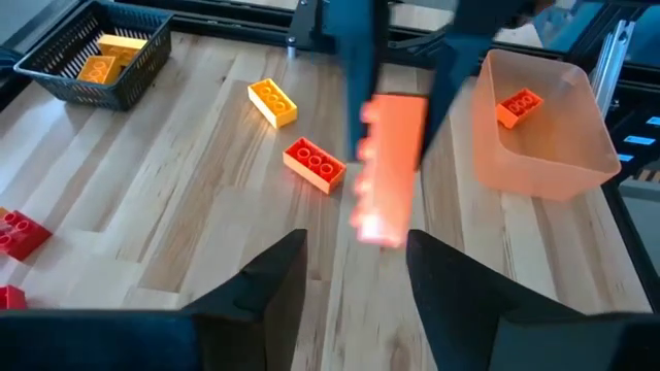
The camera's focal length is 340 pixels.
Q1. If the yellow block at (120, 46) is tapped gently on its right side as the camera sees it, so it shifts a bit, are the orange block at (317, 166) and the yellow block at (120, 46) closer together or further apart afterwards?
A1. Further apart.

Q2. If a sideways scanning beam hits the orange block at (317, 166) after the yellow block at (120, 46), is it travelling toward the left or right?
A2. Right.

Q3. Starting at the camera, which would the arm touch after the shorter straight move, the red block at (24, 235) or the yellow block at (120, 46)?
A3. The red block.

